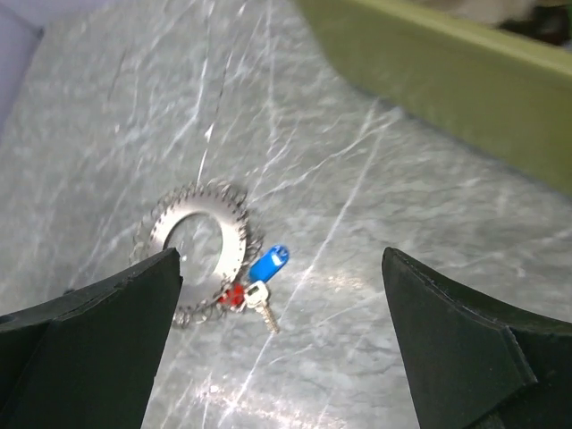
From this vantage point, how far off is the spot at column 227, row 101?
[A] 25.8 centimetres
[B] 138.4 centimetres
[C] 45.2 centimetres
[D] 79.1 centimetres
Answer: C
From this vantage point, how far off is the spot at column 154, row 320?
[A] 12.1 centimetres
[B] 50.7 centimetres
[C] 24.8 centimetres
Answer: A
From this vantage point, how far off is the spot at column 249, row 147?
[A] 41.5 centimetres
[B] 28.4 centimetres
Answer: A
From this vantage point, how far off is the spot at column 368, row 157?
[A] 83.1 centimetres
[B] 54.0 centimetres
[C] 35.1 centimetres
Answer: C
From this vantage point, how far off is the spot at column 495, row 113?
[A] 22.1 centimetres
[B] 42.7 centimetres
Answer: A
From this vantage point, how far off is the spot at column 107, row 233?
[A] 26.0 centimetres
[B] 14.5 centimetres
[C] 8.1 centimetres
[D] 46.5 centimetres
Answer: D
